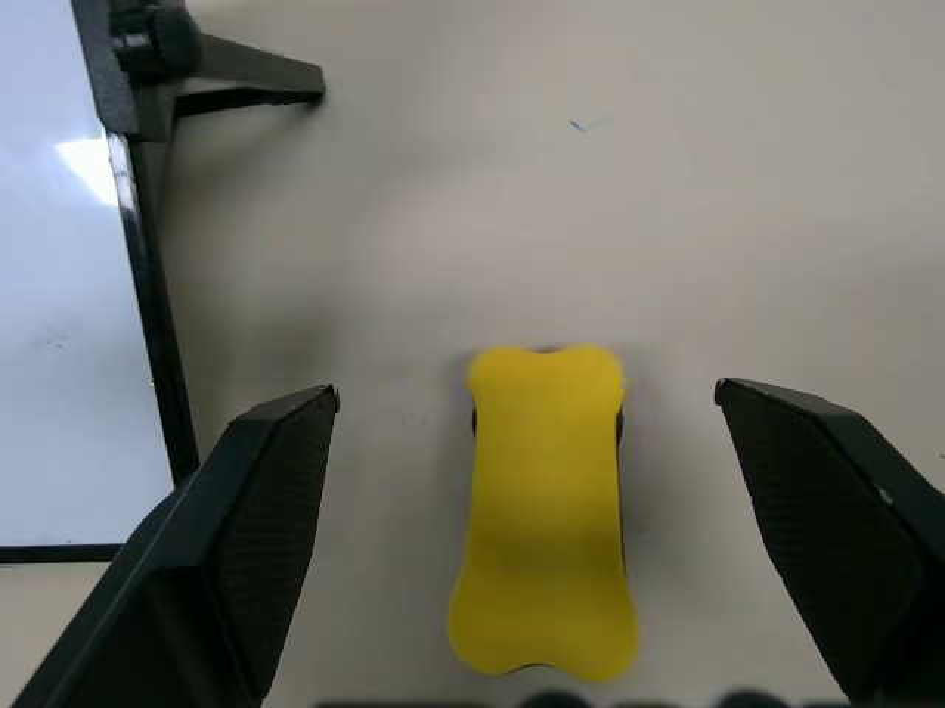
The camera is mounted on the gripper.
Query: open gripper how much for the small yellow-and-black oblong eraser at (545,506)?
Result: That'd be about 31 mm.
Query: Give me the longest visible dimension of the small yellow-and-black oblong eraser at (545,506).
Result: I'd put the small yellow-and-black oblong eraser at (545,506) at 63 mm.
